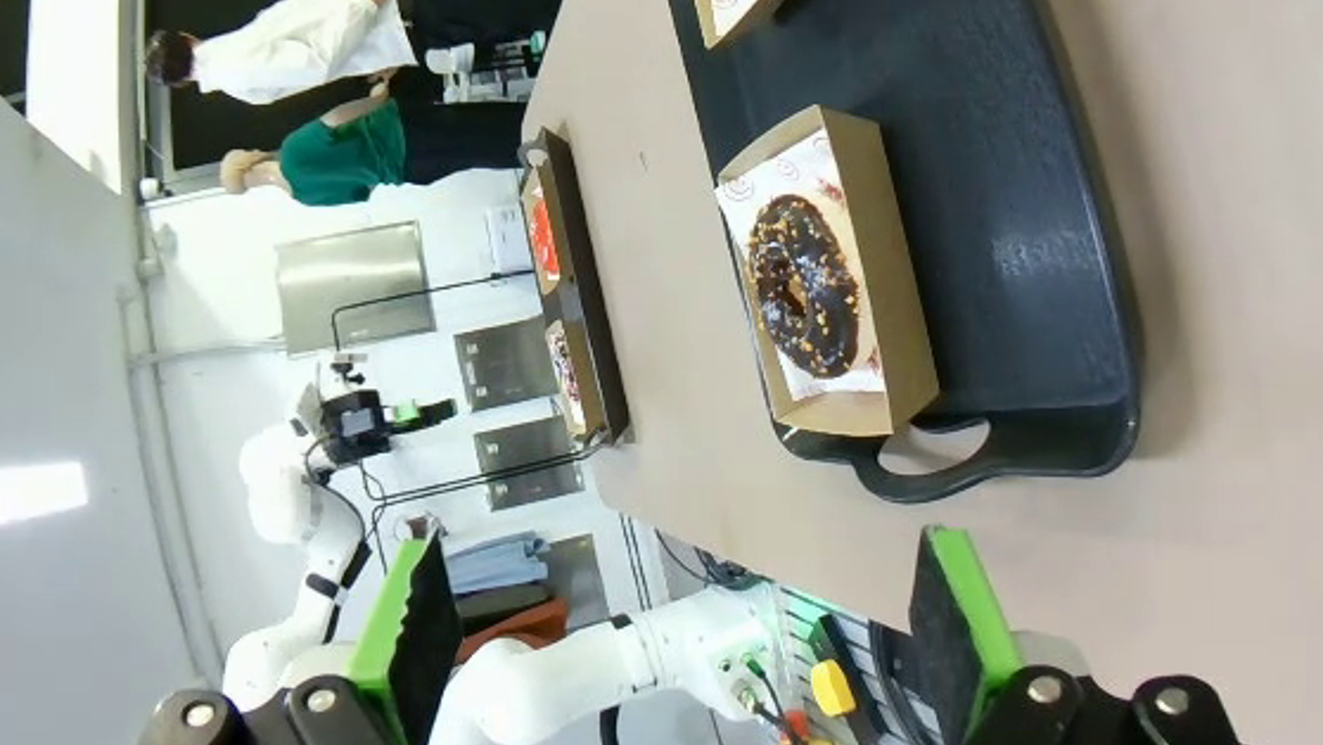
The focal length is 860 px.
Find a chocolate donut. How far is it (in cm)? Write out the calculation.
Position in the image: (800, 271)
Opposite edges: (779, 197), (832, 375)
Apparent span = √((832 - 779)² + (375 - 197)²) = 186 px
True span ≈ 9.0 cm
Depth = focal length · true span / apparent span = 860 · 9.0 / 186 = 41.6 cm
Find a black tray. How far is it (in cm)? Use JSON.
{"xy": [911, 32], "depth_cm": 33.7}
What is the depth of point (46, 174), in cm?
271.9
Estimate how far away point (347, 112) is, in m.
2.79
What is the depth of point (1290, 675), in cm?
20.2
